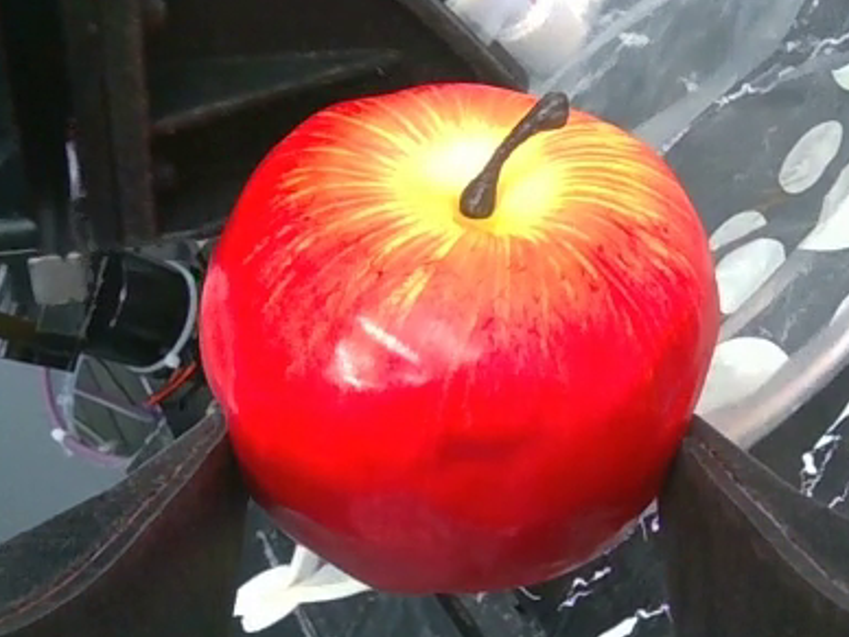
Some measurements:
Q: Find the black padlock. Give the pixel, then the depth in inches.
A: I don't see the black padlock anywhere in the frame.
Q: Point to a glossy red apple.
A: 458,333
